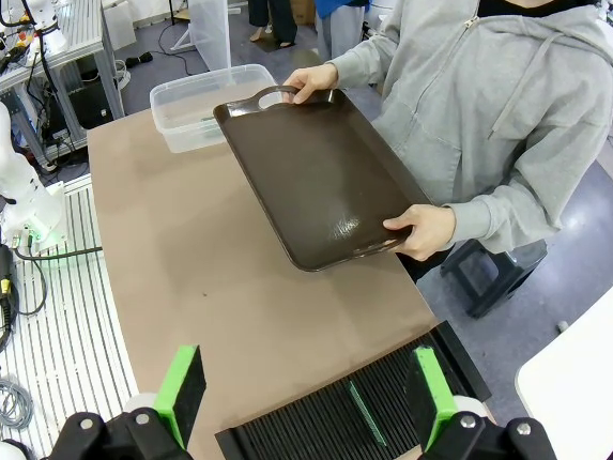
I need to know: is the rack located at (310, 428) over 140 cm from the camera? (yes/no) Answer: no
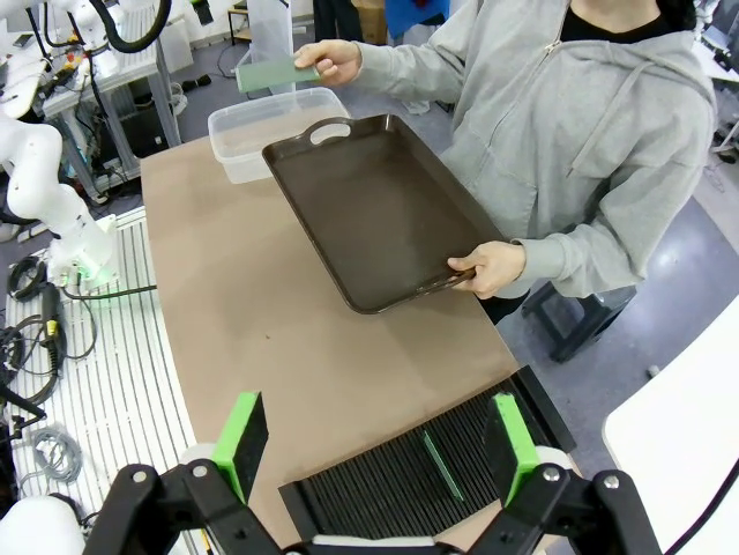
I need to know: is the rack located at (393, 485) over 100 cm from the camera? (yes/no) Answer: no
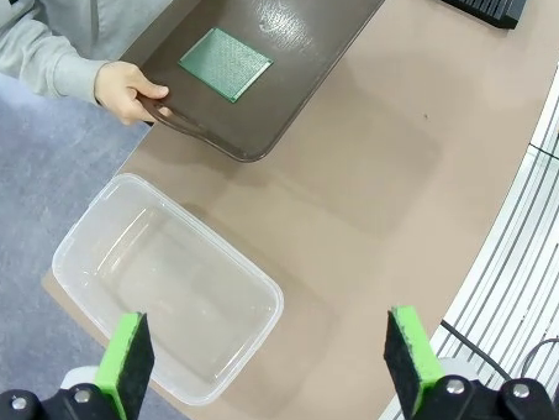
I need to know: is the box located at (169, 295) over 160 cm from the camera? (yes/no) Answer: no
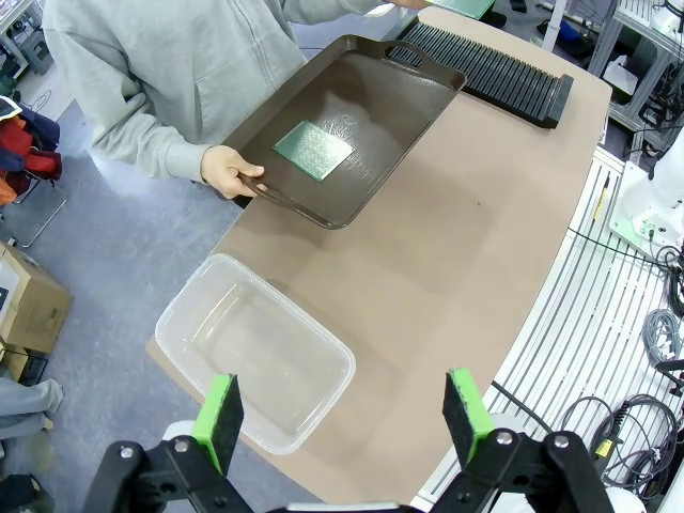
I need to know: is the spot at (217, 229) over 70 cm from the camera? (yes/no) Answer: yes
